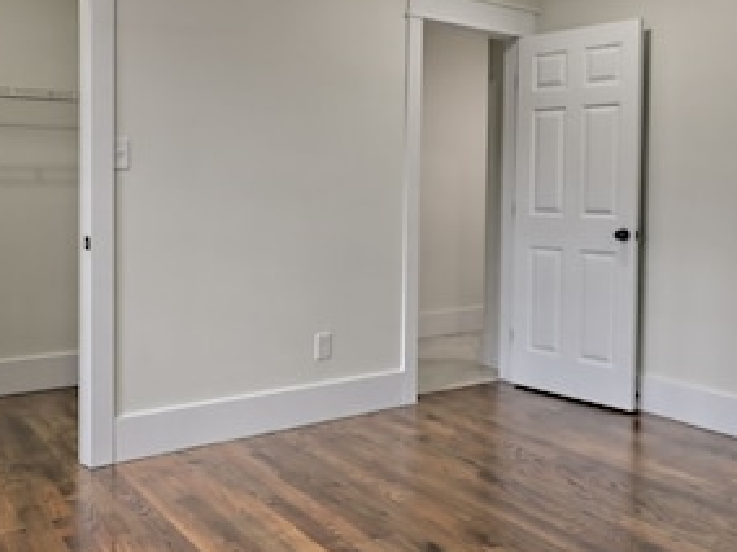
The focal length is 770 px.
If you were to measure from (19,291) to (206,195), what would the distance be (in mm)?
1619

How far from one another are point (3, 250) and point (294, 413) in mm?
1946

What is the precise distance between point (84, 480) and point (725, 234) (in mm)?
3106

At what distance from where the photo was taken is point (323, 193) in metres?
3.85

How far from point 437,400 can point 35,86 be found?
2.90m

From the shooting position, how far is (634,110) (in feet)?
12.9

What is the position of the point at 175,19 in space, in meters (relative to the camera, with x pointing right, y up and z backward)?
(-0.85, 1.13, -3.28)

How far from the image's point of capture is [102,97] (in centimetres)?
311

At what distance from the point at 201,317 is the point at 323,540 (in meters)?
1.27

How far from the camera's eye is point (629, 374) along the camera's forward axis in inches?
161

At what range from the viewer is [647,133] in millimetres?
4044

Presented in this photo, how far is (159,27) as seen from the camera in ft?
10.6

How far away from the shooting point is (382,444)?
3.60 meters

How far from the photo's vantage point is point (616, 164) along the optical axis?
4032mm

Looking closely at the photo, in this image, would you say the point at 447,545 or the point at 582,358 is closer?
the point at 447,545

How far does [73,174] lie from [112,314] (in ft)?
5.49

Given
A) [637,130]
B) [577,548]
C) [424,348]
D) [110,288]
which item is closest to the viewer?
[577,548]

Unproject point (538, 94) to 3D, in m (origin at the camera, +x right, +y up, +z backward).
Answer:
(0.99, 1.07, -4.37)

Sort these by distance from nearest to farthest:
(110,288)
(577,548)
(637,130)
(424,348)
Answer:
1. (577,548)
2. (110,288)
3. (637,130)
4. (424,348)

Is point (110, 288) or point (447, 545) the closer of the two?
point (447, 545)

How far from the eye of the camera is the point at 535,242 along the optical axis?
4.46 meters

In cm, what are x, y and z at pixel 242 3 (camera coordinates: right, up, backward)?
(-58, 127, -346)

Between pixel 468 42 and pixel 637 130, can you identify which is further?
pixel 468 42
